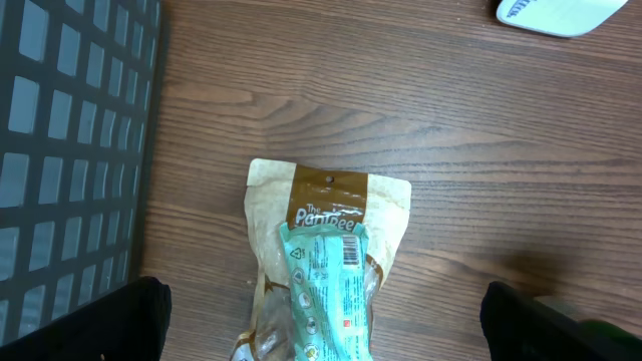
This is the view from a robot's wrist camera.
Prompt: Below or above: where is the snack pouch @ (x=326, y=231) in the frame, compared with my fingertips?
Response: above

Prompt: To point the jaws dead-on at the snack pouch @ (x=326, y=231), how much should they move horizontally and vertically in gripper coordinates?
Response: right: 0.4 centimetres, then down: 8.8 centimetres

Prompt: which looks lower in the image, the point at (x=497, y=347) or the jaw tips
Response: the point at (x=497, y=347)

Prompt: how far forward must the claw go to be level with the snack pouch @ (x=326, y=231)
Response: 15.9 centimetres

